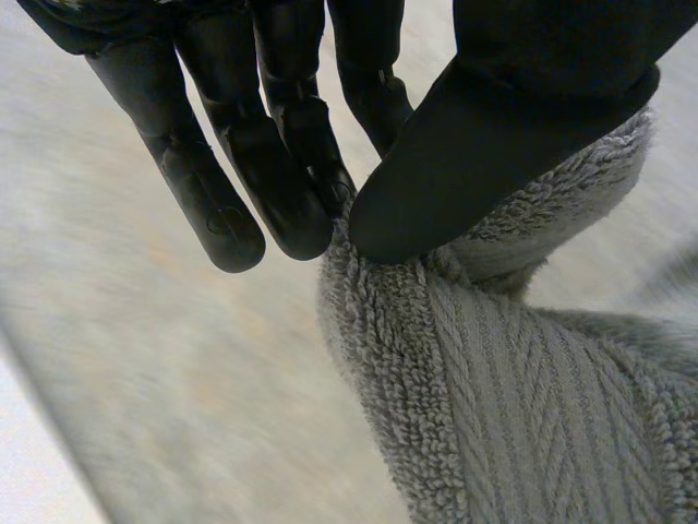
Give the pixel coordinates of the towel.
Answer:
[492,416]

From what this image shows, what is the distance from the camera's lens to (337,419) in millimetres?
510

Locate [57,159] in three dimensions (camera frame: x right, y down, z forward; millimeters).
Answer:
(-390, -141, 566)

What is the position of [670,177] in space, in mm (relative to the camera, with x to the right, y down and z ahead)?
(400, -110, 530)

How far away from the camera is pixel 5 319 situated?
0.538m

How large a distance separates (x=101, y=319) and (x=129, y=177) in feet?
0.611

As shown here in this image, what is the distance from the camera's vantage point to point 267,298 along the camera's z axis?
531 millimetres

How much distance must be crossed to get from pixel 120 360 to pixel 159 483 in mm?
154

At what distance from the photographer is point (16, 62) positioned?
588 millimetres

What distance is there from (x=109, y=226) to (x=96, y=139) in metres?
0.123

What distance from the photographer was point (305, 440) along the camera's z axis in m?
0.508

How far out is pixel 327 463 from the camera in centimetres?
50.4

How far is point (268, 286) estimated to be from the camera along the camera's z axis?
53.3 cm

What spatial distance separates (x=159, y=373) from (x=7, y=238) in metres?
0.273

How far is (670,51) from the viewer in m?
0.552
